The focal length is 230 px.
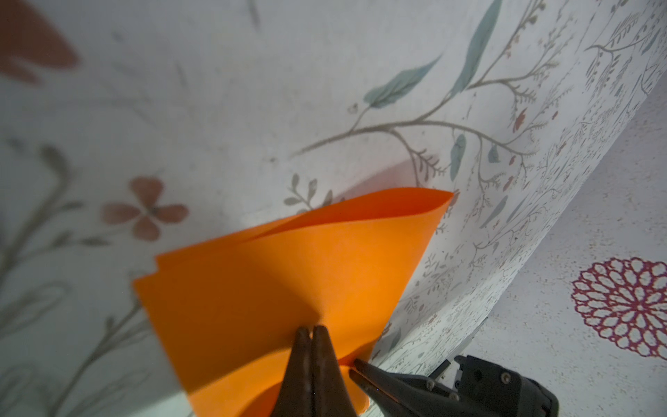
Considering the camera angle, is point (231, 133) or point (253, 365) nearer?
point (231, 133)

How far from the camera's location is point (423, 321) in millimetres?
213

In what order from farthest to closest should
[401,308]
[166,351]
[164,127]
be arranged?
[401,308] > [166,351] > [164,127]

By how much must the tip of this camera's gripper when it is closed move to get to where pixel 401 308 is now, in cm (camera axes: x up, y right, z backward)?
(-1.3, 6.0, -6.3)

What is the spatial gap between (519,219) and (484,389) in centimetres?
17.6

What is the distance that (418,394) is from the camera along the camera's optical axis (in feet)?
0.43

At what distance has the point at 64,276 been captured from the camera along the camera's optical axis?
1.60 inches

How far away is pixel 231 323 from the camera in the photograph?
68mm

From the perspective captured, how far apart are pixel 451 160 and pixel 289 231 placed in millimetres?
80

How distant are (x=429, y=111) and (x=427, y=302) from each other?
0.537 ft

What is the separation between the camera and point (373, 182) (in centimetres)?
7.7

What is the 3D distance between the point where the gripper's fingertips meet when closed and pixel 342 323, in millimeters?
19

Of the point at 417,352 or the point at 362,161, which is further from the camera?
the point at 417,352

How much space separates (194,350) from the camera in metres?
0.07

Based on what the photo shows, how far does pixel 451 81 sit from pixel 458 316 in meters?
0.34

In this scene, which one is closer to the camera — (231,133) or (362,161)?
(231,133)

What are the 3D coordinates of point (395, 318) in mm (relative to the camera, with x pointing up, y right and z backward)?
(-72, 57, -160)

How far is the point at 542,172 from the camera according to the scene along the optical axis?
0.676ft

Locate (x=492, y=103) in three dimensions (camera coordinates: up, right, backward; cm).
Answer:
(4.0, 7.5, -9.7)

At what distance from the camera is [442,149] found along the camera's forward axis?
0.301 feet

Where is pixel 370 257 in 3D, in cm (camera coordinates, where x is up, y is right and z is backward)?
(-1.8, 2.2, -8.9)

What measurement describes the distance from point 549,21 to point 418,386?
0.667 ft

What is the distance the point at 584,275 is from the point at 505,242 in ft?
1.39

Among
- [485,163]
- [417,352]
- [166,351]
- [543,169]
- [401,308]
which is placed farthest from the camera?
[417,352]

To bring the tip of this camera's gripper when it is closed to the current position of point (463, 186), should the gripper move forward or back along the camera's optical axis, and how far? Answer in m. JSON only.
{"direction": "forward", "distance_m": 0.026}

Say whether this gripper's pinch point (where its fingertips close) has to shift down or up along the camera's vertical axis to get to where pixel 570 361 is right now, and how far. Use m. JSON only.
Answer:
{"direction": "down", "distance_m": 0.266}

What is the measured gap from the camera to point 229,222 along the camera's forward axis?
0.05 metres
